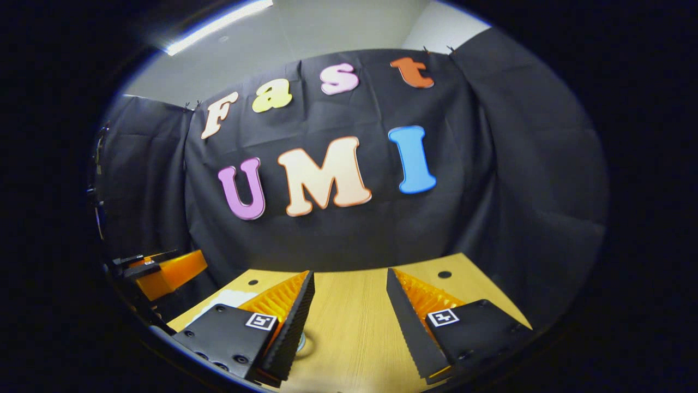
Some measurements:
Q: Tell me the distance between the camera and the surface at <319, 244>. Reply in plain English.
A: Approximately 77.5 centimetres.
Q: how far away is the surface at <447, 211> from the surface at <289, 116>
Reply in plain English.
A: It's about 90.6 centimetres.
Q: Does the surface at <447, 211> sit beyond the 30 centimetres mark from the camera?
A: yes
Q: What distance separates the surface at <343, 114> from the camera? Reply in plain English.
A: The surface at <343, 114> sits about 71.6 centimetres away.
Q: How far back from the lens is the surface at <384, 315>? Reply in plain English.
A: Looks like 42.7 centimetres.
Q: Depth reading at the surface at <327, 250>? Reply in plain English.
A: It's roughly 77.5 centimetres from the lens.
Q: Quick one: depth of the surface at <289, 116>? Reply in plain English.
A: 72.7 centimetres from the camera.
